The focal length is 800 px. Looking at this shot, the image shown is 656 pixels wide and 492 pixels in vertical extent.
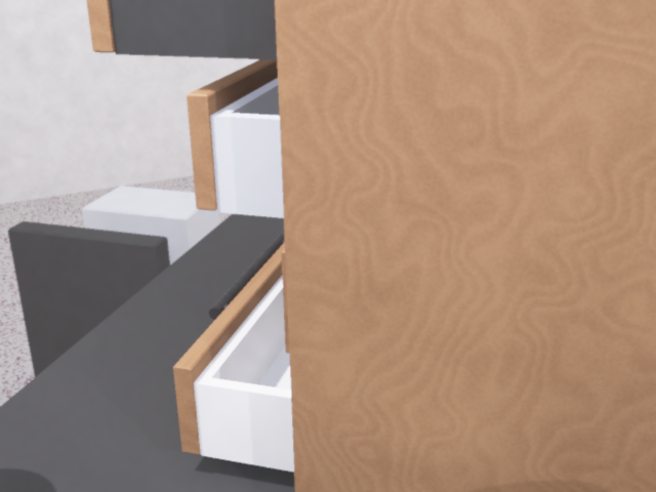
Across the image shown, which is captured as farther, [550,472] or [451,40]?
[550,472]

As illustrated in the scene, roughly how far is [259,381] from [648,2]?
0.38m

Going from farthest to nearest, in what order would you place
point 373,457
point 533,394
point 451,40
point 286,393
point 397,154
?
1. point 286,393
2. point 373,457
3. point 533,394
4. point 397,154
5. point 451,40

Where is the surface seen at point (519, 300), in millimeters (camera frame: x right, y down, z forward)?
(92, 26, 385)

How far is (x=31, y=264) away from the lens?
1672 millimetres

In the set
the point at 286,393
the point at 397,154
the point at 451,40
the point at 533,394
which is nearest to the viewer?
the point at 451,40

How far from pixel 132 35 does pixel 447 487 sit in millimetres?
295

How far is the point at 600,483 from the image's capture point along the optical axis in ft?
1.35

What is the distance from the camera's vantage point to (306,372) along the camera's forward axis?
0.44 metres

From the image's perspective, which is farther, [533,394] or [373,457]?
[373,457]

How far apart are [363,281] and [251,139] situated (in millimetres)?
96

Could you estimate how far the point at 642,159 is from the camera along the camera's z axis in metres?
0.34

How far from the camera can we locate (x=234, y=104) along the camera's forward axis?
17.68 inches

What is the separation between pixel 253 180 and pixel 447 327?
0.13 metres

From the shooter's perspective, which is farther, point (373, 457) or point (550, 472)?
point (373, 457)

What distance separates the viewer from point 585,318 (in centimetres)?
37.9

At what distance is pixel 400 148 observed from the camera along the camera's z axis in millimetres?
373

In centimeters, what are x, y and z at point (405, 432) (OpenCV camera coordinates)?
(4.2, 10.0, 43.2)

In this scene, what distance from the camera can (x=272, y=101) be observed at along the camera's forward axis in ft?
1.60

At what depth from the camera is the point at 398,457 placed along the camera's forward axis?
0.44 metres

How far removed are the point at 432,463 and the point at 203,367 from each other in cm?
15.9

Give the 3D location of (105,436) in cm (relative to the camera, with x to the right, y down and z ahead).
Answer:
(-15.7, 13.4, 56.6)
